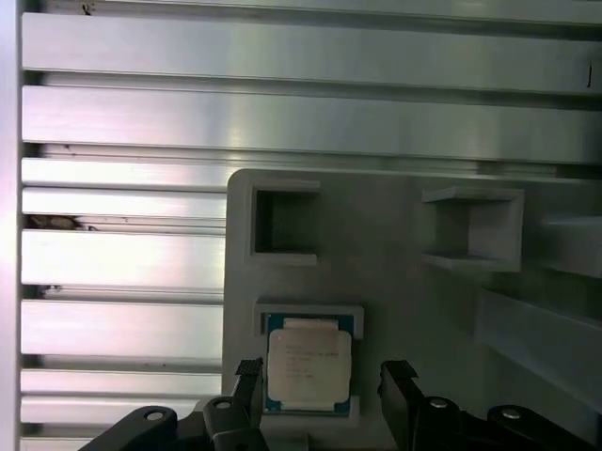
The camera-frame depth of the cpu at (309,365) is 0.191 metres.
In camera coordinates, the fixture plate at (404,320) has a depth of 0.207 metres.
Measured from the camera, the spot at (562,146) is 0.213 metres away.
